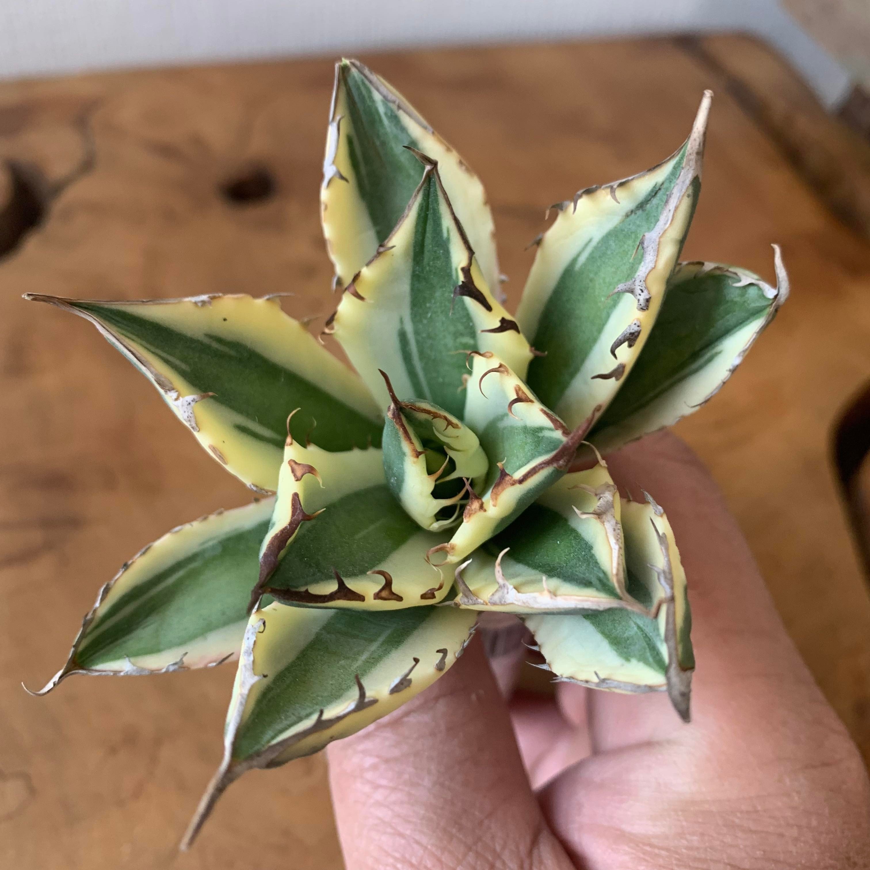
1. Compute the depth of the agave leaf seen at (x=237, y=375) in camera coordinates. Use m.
0.137 m.
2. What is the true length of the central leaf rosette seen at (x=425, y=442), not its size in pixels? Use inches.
3.9 in.
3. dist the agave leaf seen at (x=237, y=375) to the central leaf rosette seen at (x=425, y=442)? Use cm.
2.3 cm.
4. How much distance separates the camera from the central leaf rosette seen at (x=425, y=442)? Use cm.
13.6 cm.
